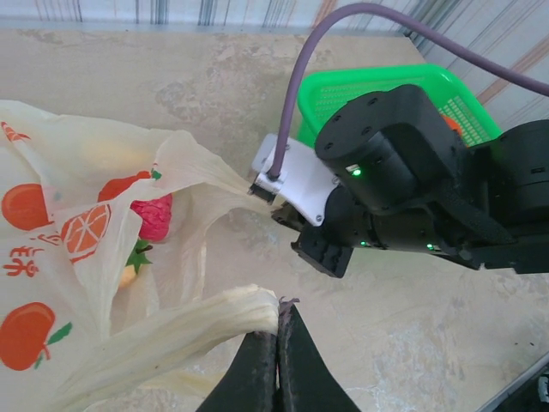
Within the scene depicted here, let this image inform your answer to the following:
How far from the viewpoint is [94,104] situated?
0.457 m

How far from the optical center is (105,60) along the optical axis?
497 millimetres

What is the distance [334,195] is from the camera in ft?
0.951

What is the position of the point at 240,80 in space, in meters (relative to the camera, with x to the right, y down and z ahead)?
(-0.052, -0.211, 0.570)

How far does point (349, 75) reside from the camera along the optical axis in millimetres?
514

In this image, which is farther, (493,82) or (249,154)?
(493,82)

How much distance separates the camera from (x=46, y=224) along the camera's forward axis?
34.9 cm

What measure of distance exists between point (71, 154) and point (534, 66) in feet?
2.802

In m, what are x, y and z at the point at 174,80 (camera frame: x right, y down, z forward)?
(-0.151, -0.194, 0.522)

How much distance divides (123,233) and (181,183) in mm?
94

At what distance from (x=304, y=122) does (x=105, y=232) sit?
0.320m

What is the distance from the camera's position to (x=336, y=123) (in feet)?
0.722

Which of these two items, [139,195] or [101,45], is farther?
[101,45]

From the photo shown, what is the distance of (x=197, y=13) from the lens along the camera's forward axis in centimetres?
60.6

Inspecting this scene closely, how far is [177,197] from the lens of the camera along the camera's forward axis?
41.7cm

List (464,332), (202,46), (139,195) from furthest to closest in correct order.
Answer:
(202,46) > (464,332) > (139,195)

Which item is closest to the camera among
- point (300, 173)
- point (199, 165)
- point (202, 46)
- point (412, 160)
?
point (412, 160)

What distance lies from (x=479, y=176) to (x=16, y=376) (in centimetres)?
39.3

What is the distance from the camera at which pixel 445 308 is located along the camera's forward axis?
0.495 meters

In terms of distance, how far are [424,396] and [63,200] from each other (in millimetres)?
498

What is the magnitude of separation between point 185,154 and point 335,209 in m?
0.175

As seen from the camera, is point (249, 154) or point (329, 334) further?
point (249, 154)

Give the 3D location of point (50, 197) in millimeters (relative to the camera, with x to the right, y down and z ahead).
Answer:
(-242, -7, 363)
